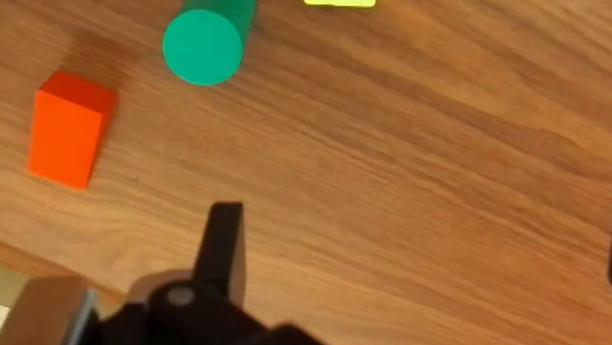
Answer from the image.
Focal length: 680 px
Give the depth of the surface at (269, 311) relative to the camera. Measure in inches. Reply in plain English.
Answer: In this image, the depth of the surface at (269, 311) is roughly 15.2 inches.
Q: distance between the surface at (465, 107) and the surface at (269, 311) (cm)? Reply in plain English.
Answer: Between the surface at (465, 107) and the surface at (269, 311), the distance is 15.9 centimetres.
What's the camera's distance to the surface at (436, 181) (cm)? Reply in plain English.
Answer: Relative to the camera, the surface at (436, 181) sits at a depth of 34.0 centimetres.
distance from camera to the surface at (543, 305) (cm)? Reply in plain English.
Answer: Along the camera's viewing axis, the surface at (543, 305) is 37.4 centimetres out.
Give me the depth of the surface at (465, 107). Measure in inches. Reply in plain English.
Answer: Along the camera's viewing axis, the surface at (465, 107) is 12.6 inches out.
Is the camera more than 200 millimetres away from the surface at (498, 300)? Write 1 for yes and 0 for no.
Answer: 1
